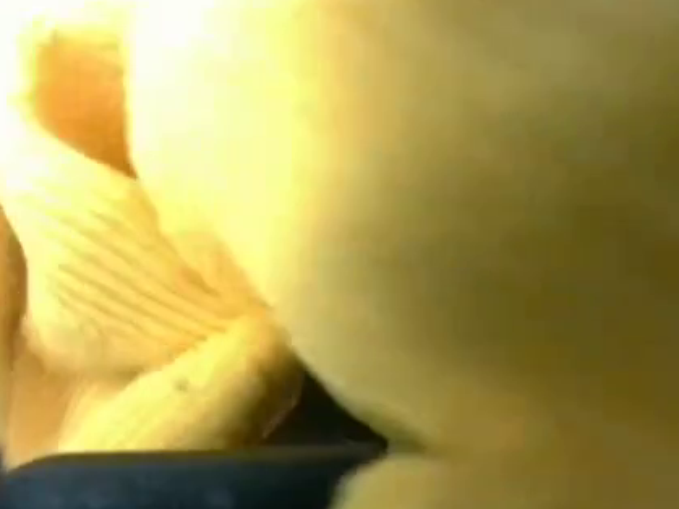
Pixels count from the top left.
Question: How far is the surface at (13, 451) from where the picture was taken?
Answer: 7.9 centimeters

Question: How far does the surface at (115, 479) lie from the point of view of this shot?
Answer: 3.6 centimeters

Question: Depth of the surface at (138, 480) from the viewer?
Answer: 3.6 centimeters

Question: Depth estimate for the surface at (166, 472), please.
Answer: 3.6 centimeters

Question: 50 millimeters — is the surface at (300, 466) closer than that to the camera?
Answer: yep

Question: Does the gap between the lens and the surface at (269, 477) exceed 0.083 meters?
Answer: nope

